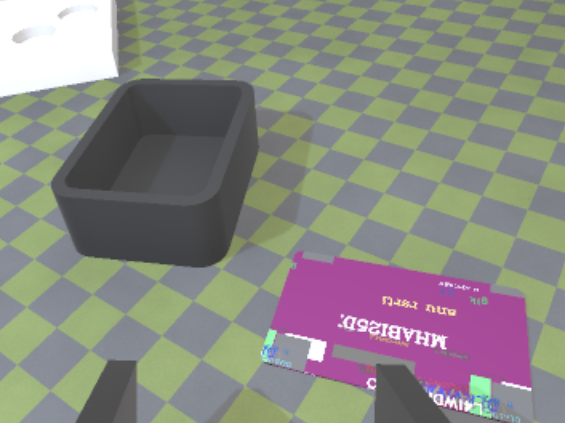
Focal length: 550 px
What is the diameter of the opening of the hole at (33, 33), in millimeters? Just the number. 31
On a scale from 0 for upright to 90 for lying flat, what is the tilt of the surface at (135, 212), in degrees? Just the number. 0
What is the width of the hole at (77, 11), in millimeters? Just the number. 30
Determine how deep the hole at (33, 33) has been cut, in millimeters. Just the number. 8
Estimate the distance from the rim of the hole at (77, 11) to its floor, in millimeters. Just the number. 5
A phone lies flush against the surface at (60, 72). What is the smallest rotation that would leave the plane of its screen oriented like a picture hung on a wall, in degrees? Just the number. 0
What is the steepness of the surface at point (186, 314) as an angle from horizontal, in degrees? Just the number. 0
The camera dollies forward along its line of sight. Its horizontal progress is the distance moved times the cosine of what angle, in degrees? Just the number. 43
